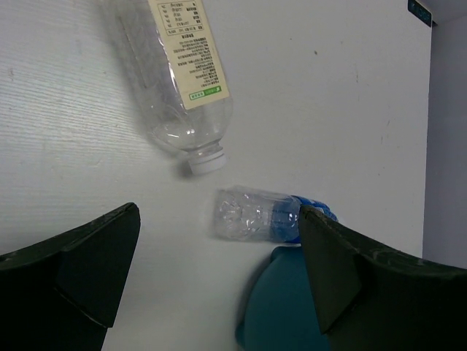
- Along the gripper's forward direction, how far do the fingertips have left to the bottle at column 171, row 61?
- About 15.2 cm.
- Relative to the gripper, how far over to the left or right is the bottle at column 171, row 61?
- 4.5 cm to the left.
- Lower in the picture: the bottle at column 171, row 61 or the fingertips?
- The fingertips.
